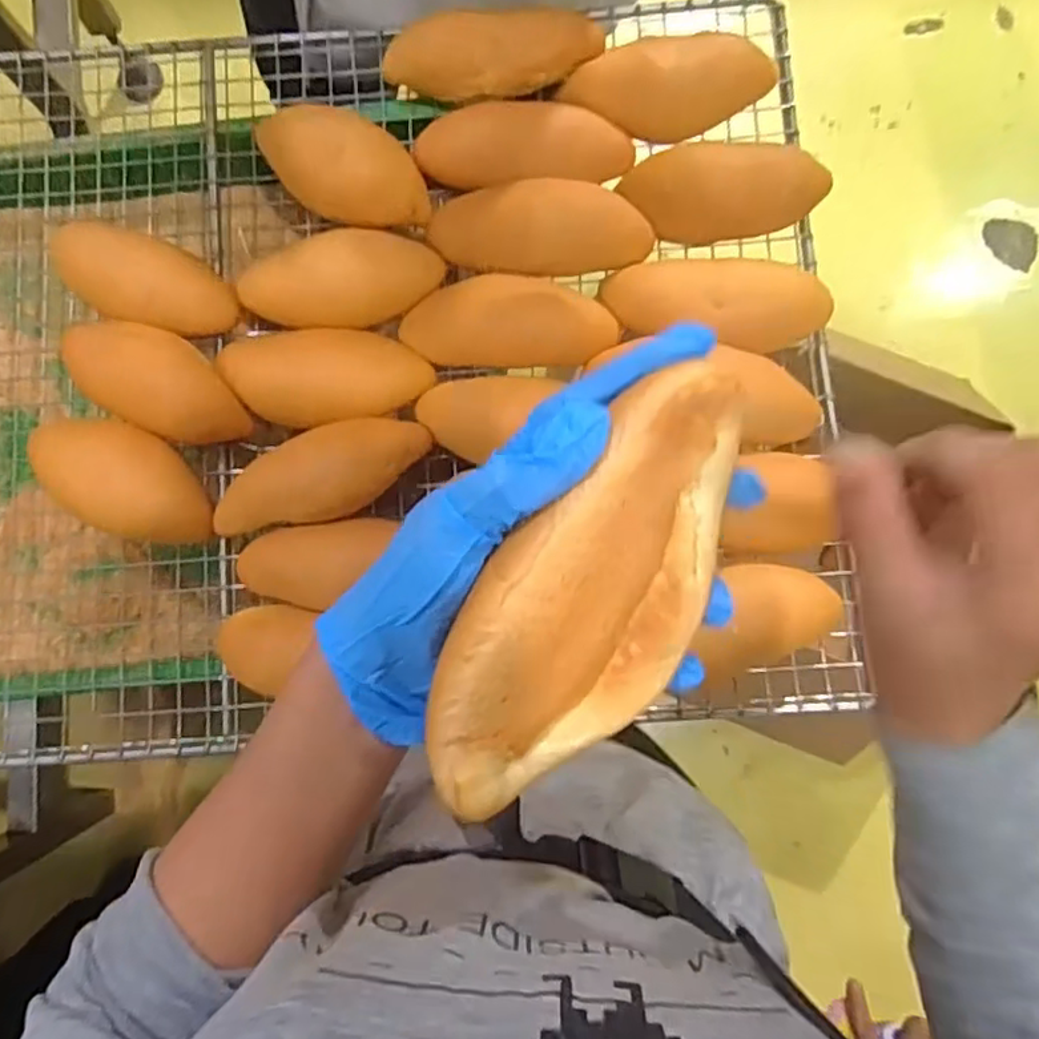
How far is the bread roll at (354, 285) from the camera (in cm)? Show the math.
Endpoints: (238, 278), (445, 278)
Actual size ≈ 14.7 cm
Size in pixels = 445 - 238 = 207 px
Focal length ≈ 750 px
Distance = focal length * actual size / size in pixels = 750 * 14.7 / 207 = 53.3 cm
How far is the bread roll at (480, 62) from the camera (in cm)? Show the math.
Endpoints: (383, 58), (602, 52)
Actual size ≈ 16.2 cm
Size in pixels = sqrt((602 - 383)^2 + (58 - 52)^2) = 219 px
Distance = focal length * actual size / size in pixels = 750 * 16.2 / 219 = 55.5 cm
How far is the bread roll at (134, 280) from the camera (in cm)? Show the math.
Endpoints: (50, 259), (241, 310)
Actual size ≈ 14.2 cm
Size in pixels = sqrt((241 - 50)^2 + (310 - 259)^2) = 198 px
Distance = focal length * actual size / size in pixels = 750 * 14.2 / 198 = 53.8 cm
